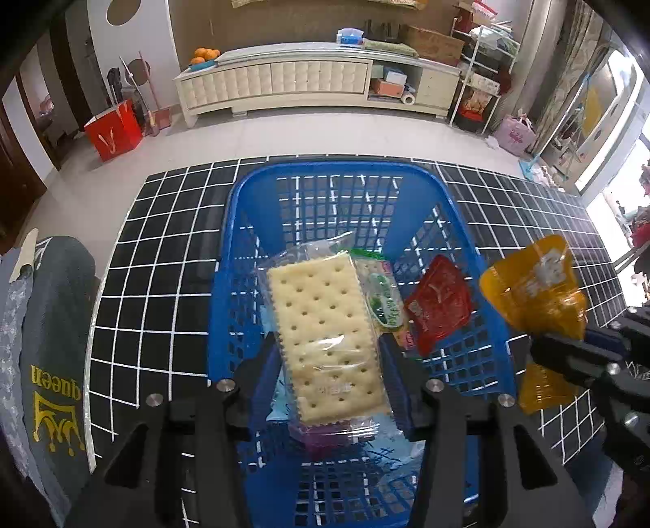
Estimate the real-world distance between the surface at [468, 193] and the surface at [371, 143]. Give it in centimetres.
93.4 centimetres
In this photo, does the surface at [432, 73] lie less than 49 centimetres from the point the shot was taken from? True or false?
false
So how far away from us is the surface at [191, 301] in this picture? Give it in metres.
0.262 metres
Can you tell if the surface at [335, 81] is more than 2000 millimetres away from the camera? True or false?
false
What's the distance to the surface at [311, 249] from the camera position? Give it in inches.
5.0 inches
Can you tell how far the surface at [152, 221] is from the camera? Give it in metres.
0.318 metres
